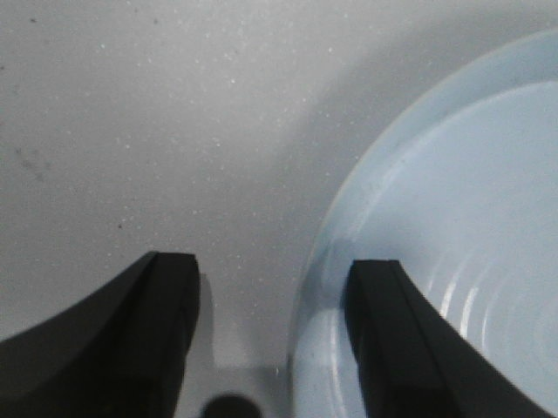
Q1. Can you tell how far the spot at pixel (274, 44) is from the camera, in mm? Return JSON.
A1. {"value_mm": 129}

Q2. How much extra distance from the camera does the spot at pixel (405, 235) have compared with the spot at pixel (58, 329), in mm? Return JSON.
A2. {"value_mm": 51}

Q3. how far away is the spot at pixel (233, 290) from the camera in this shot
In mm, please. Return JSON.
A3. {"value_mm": 130}

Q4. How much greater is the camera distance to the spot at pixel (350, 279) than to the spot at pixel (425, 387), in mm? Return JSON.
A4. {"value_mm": 46}

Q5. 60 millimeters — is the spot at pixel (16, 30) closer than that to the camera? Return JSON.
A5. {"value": false}

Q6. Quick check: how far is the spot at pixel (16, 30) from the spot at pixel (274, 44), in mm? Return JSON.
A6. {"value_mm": 76}

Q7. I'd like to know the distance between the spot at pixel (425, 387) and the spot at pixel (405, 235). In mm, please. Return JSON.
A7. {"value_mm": 59}

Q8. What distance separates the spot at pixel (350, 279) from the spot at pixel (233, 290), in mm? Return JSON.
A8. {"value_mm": 36}

